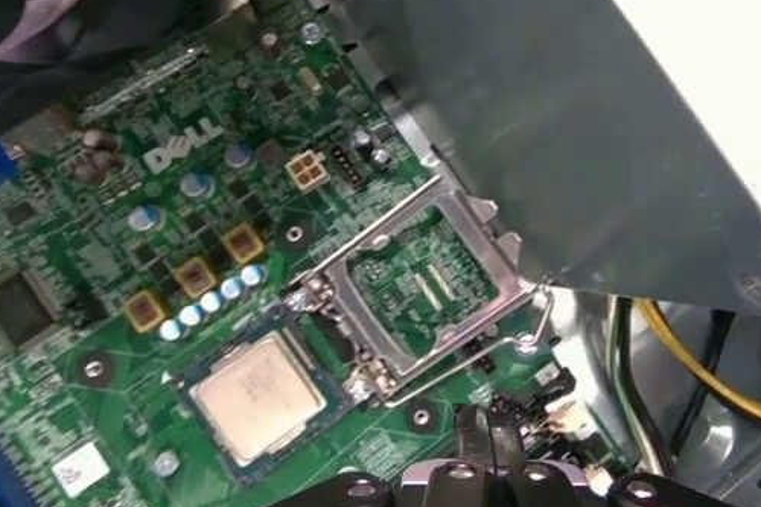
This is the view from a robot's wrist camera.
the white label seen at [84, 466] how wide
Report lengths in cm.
Looks like 1.4 centimetres.
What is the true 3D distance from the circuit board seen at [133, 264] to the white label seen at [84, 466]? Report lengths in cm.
Approximately 6.4 centimetres.
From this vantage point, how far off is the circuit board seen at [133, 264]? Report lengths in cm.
About 19.6 centimetres from the camera.
